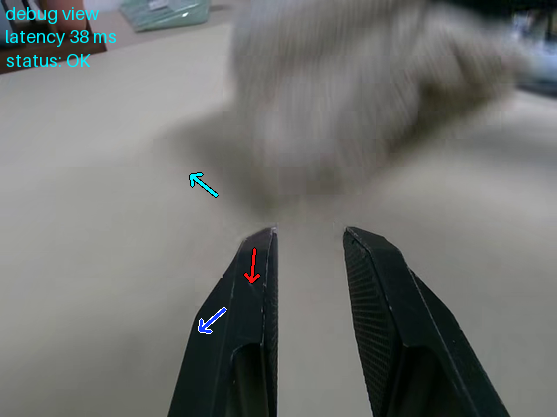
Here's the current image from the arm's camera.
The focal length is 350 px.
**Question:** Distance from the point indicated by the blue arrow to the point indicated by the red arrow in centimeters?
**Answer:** 1.4

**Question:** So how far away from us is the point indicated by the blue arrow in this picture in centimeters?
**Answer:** 6.2

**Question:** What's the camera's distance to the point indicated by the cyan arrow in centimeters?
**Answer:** 22.2

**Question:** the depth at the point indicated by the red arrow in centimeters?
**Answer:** 6.9

